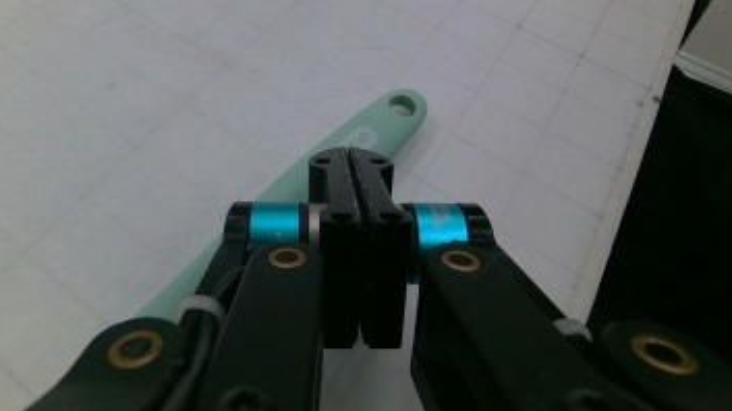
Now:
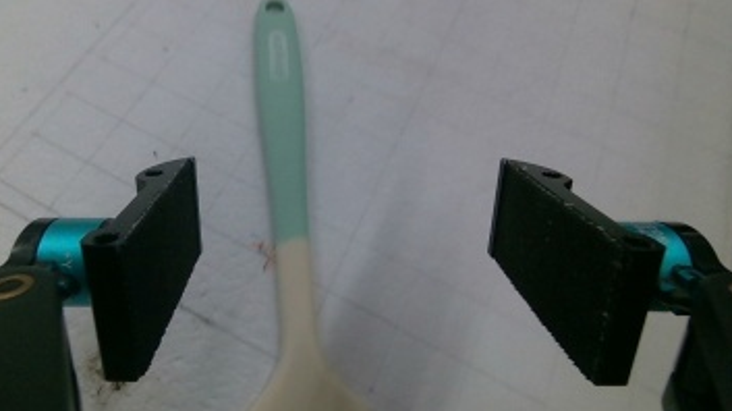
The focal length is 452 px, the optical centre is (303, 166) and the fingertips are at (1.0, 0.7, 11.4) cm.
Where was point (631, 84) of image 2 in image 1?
[488, 106]
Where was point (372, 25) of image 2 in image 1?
[180, 9]
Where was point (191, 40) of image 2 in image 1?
out of view
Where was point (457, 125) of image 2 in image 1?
[229, 130]
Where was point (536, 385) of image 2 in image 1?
out of view
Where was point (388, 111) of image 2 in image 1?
[150, 104]
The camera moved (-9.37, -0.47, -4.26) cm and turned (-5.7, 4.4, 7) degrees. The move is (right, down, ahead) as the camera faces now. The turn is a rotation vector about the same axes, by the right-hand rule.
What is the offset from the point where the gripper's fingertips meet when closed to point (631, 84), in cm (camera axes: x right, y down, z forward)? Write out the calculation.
Match in image 1: (488, 106)
Lens distortion: small
Without the rotation = (488, 106) rotated by (5.7, -4.4, -7) degrees = (441, 42)
Parallax in x = 441 - 631 = -190 px
Pixels from centre = 441 - 303 = 138 px
Depth = (focal length * move right - pixels from centre * move ahead) / parallax = (452 * (-9.37) - 138 * (-4.26)) / (-190) = (-4235.24 - (-587.88)) / (-190) = -3647.36 / (-190) = 19.2 cm
Right of the camera: about 14.1 cm
Down from the camera: about -3.5 cm
From the fingertips = (right, down, depth) - fingertips = (14.1, -3.5, 19.2) - (1.0, 0.7, 11.4) = (13.1, -4.2, 7.8) cm
Would closing now pinch that exact spot? no
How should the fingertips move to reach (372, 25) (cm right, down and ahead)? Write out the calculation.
Match in image 1: (180, 9)
Lens distortion: small
Without the rotation = (180, 9) rotated by (5.7, -4.4, -7) degrees = (114, -29)
Parallax in x = 114 - 372 = -258 px
Pixels from centre = 114 - 303 = -189 px
Depth = (focal length * move right - pixels from centre * move ahead) / parallax = (452 * (-9.37) - (-189) * (-4.26)) / (-258) = (-4235.24 - 805.14) / (-258) = -5040.38 / (-258) = 19.5 cm
Right of the camera = (x - centre x) * depth / focal length = (372 - 303) * 19.5 / 452 = 3.0 cm
Down from the camera = (y - centre y) * depth / focal length = (25 - 166) * 19.5 / 452 = -6.1 cm
From the fingertips = (right, down, depth) - fingertips = (3.0, -6.1, 19.5) - (1.0, 0.7, 11.4) = (2.0, -6.8, 8.1) cm
Would closing now pinch that exact spot? no
